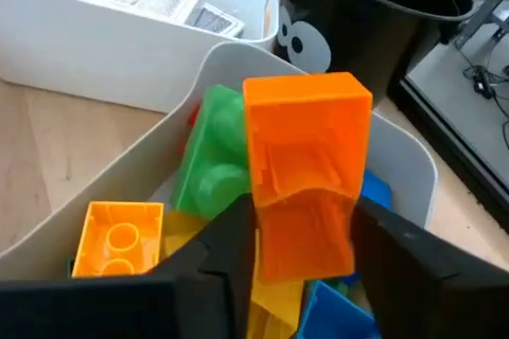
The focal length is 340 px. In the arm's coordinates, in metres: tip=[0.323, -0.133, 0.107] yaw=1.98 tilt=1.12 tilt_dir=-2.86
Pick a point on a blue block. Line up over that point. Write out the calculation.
Blue block: at (333, 308)
Where the gripper would land: (306, 208)
Gap right in the image: about 0.021 m
Gap up in the image: about -0.018 m
Image right, in the arm's axes = (cos(yaw), sin(yaw)) = (cos(1.98), sin(1.98)) = (-0.398, 0.917)
Image up, in the arm's axes = (-sin(yaw), cos(yaw)) = (-0.917, -0.398)
Move = gap right * image right + gap up * image up = 0.021 * (-0.398, 0.917) + (-0.018) * (-0.917, -0.398) = (0.008, 0.026) m
Target = tip + move = (0.323, -0.133) + (0.008, 0.026) = (0.331, -0.107) m
Distance to move = sqrt(0.008^2 + 0.026^2) = 0.027 m
Lined up to begin with (within 0.02 m)? 0.027 >= 0.02, so no
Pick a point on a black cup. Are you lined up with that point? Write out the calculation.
Black cup: at (371, 9)
Where the gripper would land: (306, 208)
Gap right in the image: about 0.047 m
Gap up in the image: about 0.140 m
Image right, in the arm's axes = (cos(yaw), sin(yaw)) = (cos(1.98), sin(1.98)) = (-0.398, 0.917)
Image up, in the arm's axes = (-sin(yaw), cos(yaw)) = (-0.917, -0.398)
Move = gap right * image right + gap up * image up = 0.047 * (-0.398, 0.917) + 0.140 * (-0.917, -0.398) = (-0.147, -0.013) m
Target = tip + move = (0.323, -0.133) + (-0.147, -0.013) = (0.176, -0.146) m
Distance to move = sqrt((-0.147)^2 + (-0.013)^2) = 0.148 m
Lined up (within 0.02 m)? 0.148 >= 0.02, so no
